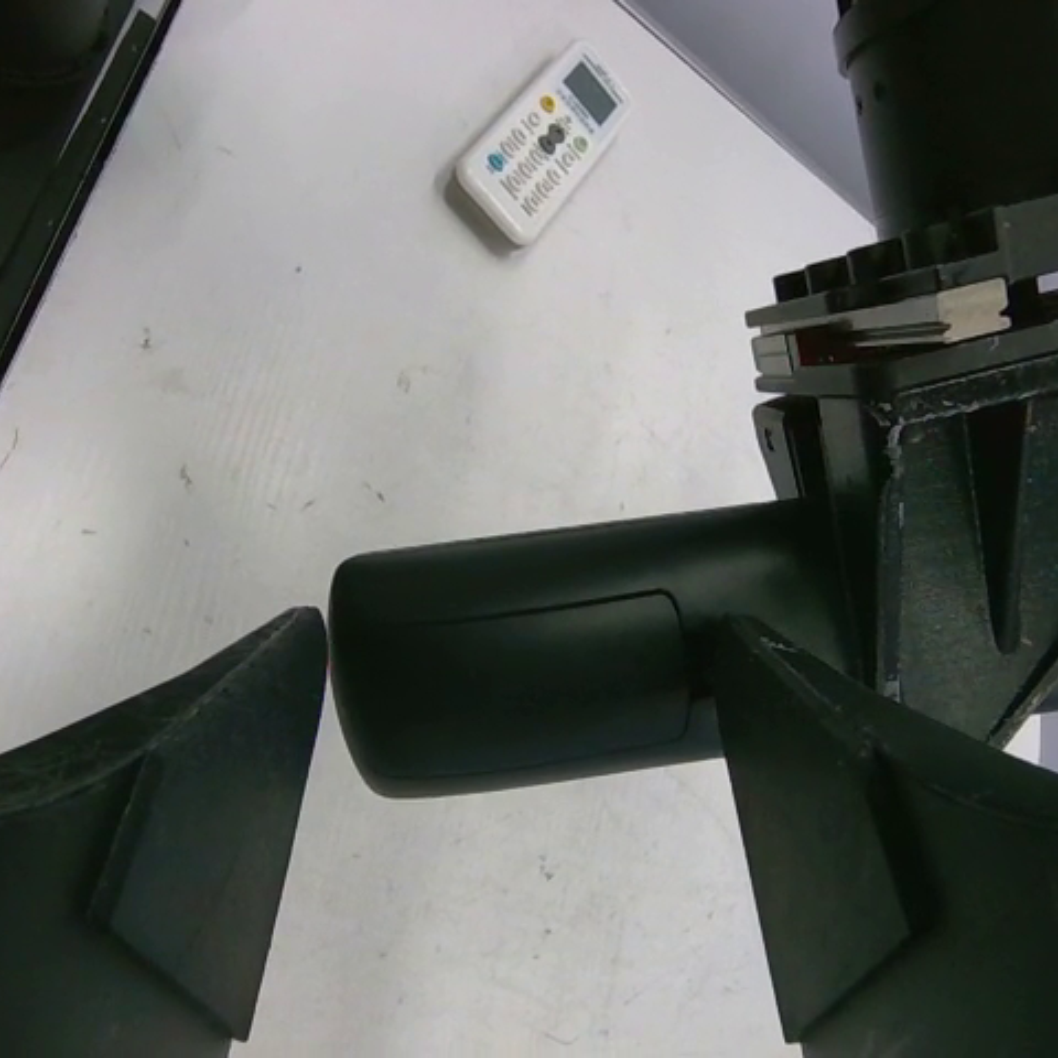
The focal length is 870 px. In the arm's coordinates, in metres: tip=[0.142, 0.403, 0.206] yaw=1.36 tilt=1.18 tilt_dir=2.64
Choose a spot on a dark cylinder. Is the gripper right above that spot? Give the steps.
Dark cylinder: at (990, 100)
Where the gripper would land: (516, 635)
Offset right in the image ≈ 0.033 m
Offset up in the image ≈ 0.075 m
Image right, in the arm's axes = (cos(yaw), sin(yaw)) = (cos(1.36), sin(1.36)) = (0.209, 0.978)
Image up, in the arm's axes = (-sin(yaw), cos(yaw)) = (-0.978, 0.209)
Move = offset right × image right + offset up × image up = 0.033 × (0.209, 0.978) + 0.075 × (-0.978, 0.209) = (-0.066, 0.048) m
Goal = tip + move = (0.142, 0.403) + (-0.066, 0.048) = (0.076, 0.451) m
Length of the move = √((-0.066)² + 0.048²) = 0.082 m
Lined up (within 0.02 m)? 0.082 ≥ 0.02, so no
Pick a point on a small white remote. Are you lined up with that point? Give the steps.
Small white remote: at (525, 166)
Where the gripper would land: (516, 635)
Offset right in the image ≈ 0.123 m
Offset up in the image ≈ 0.243 m
Image right, in the arm's axes = (cos(yaw), sin(yaw)) = (cos(1.36), sin(1.36)) = (0.209, 0.978)
Image up, in the arm's axes = (-sin(yaw), cos(yaw)) = (-0.978, 0.209)
Move = offset right × image right + offset up × image up = 0.123 × (0.209, 0.978) + 0.243 × (-0.978, 0.209) = (-0.212, 0.171) m
Goal = tip + move = (0.142, 0.403) + (-0.212, 0.171) = (-0.070, 0.574) m
Length of the move = √((-0.212)² + 0.171²) = 0.272 m
Lined up (within 0.02 m)? 0.272 ≥ 0.02, so no
